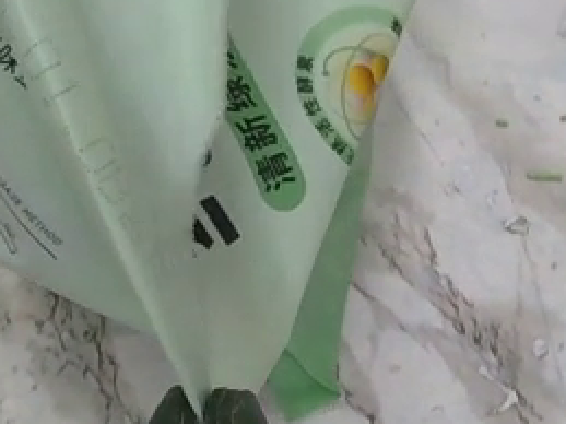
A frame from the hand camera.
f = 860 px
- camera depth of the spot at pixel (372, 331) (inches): 11.0
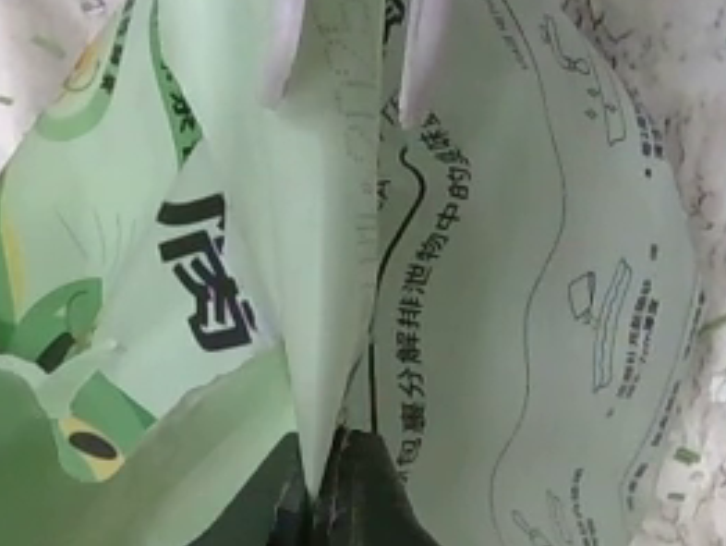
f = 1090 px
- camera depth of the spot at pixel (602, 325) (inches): 7.8
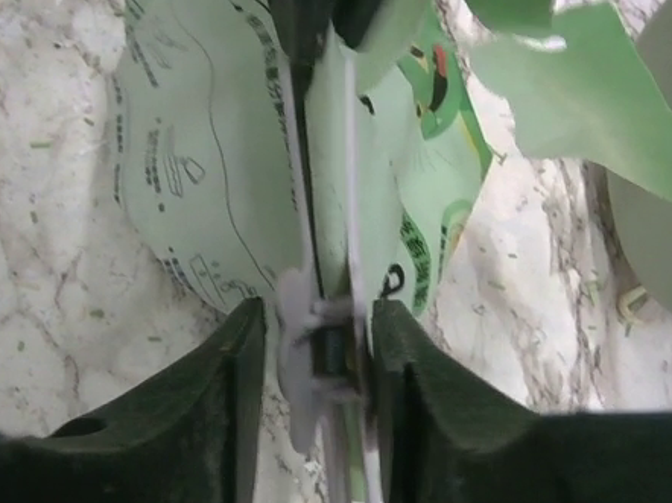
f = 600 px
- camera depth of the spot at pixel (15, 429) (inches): 10.1
